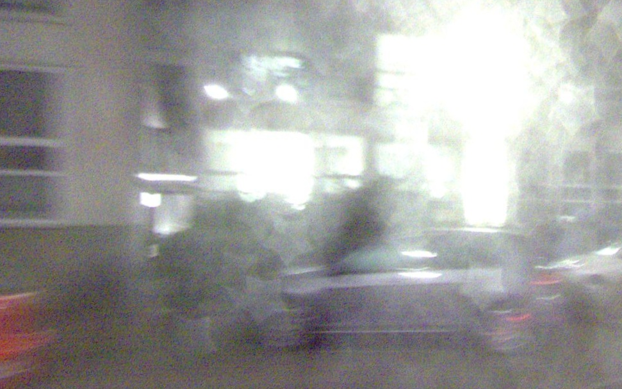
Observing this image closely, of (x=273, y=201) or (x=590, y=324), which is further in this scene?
(x=273, y=201)

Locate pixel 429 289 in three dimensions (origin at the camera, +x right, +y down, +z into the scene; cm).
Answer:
(140, 108, 735)

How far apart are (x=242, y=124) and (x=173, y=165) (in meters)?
2.53

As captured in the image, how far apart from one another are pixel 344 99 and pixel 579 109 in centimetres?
962

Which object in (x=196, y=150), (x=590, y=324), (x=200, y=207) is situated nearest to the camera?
(x=590, y=324)

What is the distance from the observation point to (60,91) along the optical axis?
12.8 metres

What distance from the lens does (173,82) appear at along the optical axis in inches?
1096

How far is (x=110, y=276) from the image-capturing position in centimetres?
1561

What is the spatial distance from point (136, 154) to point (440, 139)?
10124 millimetres

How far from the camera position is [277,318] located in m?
7.91

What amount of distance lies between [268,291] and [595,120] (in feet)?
63.0

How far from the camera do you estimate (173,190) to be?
20627mm

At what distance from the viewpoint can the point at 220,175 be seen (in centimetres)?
2395

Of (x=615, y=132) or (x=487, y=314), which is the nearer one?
(x=487, y=314)

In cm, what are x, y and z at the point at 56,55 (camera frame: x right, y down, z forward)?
(-466, -249, 1278)

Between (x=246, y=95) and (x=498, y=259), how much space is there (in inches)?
553

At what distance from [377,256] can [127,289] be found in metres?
7.56

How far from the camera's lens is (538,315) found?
23.2 ft

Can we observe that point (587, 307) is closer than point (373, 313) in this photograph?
No

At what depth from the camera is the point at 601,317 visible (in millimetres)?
9024

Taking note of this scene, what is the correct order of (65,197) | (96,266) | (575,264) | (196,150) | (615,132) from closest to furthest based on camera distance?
(575,264)
(65,197)
(96,266)
(196,150)
(615,132)

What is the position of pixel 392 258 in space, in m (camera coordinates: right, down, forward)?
(0.98, 0.74, 7.59)

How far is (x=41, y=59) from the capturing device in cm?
1279
